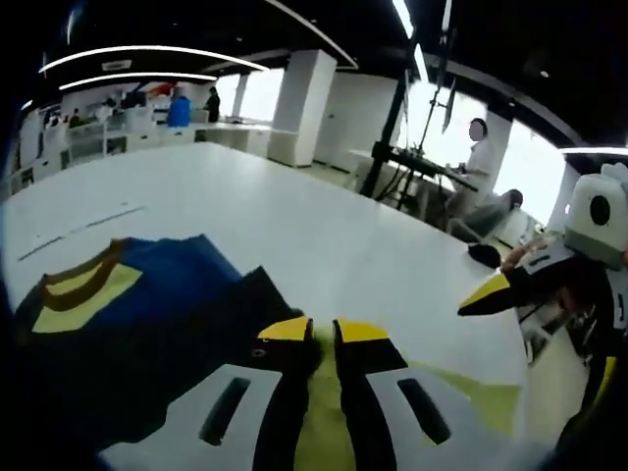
(1) Judging from the image, how far is point x=313, y=212 from point x=251, y=104 in centimetres?
Solution: 587.2
(2) How far does point x=251, y=104 lie from the point of view of this shot in centimetres?
Solution: 472.9
(3) Do you think point x=318, y=95 or point x=215, y=321 is closer to the camera?
Solution: point x=215, y=321
(4) From the camera, how far is point x=313, y=212 in centimetres?
Solution: 35.4
